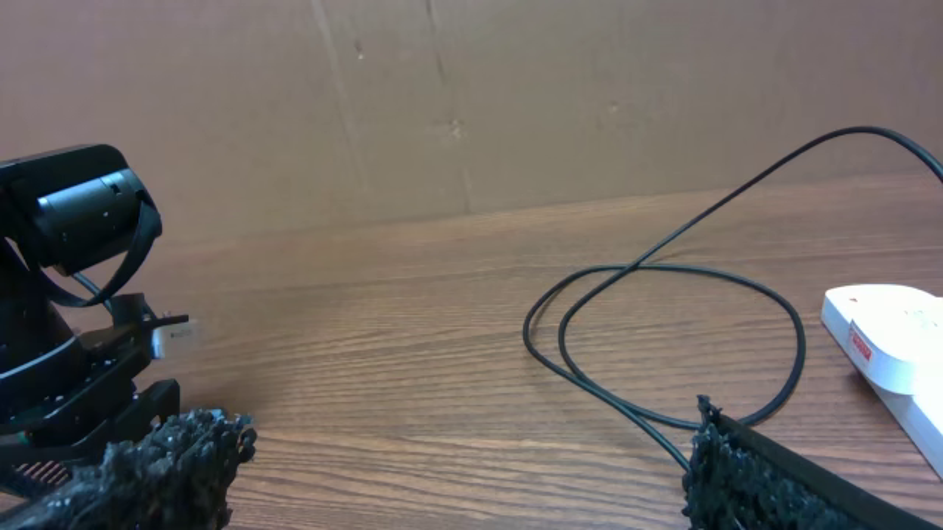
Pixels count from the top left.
Laterally, the white plug block near 881,318 lies away from the gripper tips by 24.5cm right.
From where the picture was taken, the white plug block near 881,318 is about 28.1cm away.
